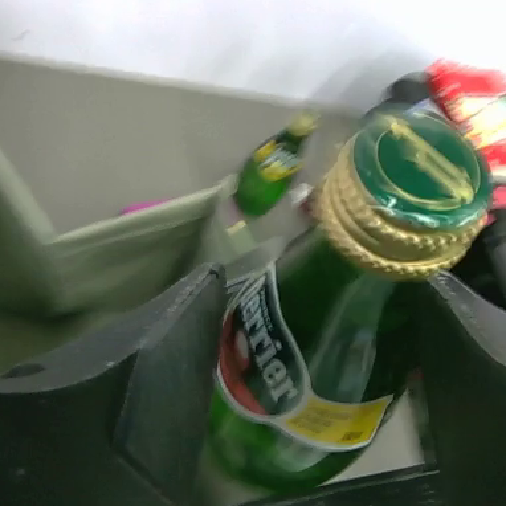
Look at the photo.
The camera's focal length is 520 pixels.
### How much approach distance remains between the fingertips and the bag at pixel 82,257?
Still 9 centimetres.

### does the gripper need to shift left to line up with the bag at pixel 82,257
yes

